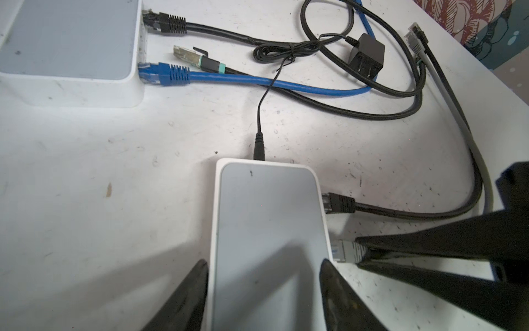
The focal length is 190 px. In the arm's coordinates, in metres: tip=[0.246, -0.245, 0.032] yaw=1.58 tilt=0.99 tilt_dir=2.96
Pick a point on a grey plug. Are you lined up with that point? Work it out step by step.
Grey plug: pixel (343, 250)
Where the gripper would land if it went straight down: (261, 269)
Offset right in the image ≈ 0.058 m
Offset up in the image ≈ 0.009 m
Image right, in the arm's axes = (cos(yaw), sin(yaw)) = (cos(1.58), sin(1.58)) = (-0.009, 1.000)
Image up, in the arm's axes = (-sin(yaw), cos(yaw)) = (-1.000, -0.009)
Move = offset right * image right + offset up * image up = 0.058 * (-0.009, 1.000) + 0.009 * (-1.000, -0.009) = (-0.010, 0.058) m
Goal = tip + move = (0.246, -0.245) + (-0.010, 0.058) = (0.236, -0.187) m
Distance to move = sqrt((-0.010)^2 + 0.058^2) = 0.059 m
Lined up (within 0.02 m)? 0.059 >= 0.02, so no
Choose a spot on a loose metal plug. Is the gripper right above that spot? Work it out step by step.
Loose metal plug: pixel (189, 56)
Where the gripper would land if it went straight down: (261, 269)
Offset right in the image ≈ -0.062 m
Offset up in the image ≈ 0.147 m
Image right, in the arm's axes = (cos(yaw), sin(yaw)) = (cos(1.58), sin(1.58)) = (-0.009, 1.000)
Image up, in the arm's axes = (-sin(yaw), cos(yaw)) = (-1.000, -0.009)
Move = offset right * image right + offset up * image up = -0.062 * (-0.009, 1.000) + 0.147 * (-1.000, -0.009) = (-0.146, -0.063) m
Goal = tip + move = (0.246, -0.245) + (-0.146, -0.063) = (0.100, -0.308) m
Distance to move = sqrt((-0.146)^2 + (-0.063)^2) = 0.159 m
Lined up (within 0.02 m)? 0.159 >= 0.02, so no
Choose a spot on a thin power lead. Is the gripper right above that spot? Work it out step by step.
Thin power lead: pixel (259, 149)
Where the gripper would land if it went straight down: (261, 269)
Offset right in the image ≈ 0.001 m
Offset up in the image ≈ 0.073 m
Image right, in the arm's axes = (cos(yaw), sin(yaw)) = (cos(1.58), sin(1.58)) = (-0.009, 1.000)
Image up, in the arm's axes = (-sin(yaw), cos(yaw)) = (-1.000, -0.009)
Move = offset right * image right + offset up * image up = 0.001 * (-0.009, 1.000) + 0.073 * (-1.000, -0.009) = (-0.073, 0.000) m
Goal = tip + move = (0.246, -0.245) + (-0.073, 0.000) = (0.173, -0.245) m
Distance to move = sqrt((-0.073)^2 + 0.000^2) = 0.073 m
Lined up (within 0.02 m)? 0.073 >= 0.02, so no
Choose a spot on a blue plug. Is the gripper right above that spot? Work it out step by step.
Blue plug: pixel (169, 74)
Where the gripper would land if it went straight down: (261, 269)
Offset right in the image ≈ -0.071 m
Offset up in the image ≈ 0.120 m
Image right, in the arm's axes = (cos(yaw), sin(yaw)) = (cos(1.58), sin(1.58)) = (-0.009, 1.000)
Image up, in the arm's axes = (-sin(yaw), cos(yaw)) = (-1.000, -0.009)
Move = offset right * image right + offset up * image up = -0.071 * (-0.009, 1.000) + 0.120 * (-1.000, -0.009) = (-0.119, -0.072) m
Goal = tip + move = (0.246, -0.245) + (-0.119, -0.072) = (0.127, -0.317) m
Distance to move = sqrt((-0.119)^2 + (-0.072)^2) = 0.139 m
Lined up (within 0.02 m)? 0.139 >= 0.02, so no
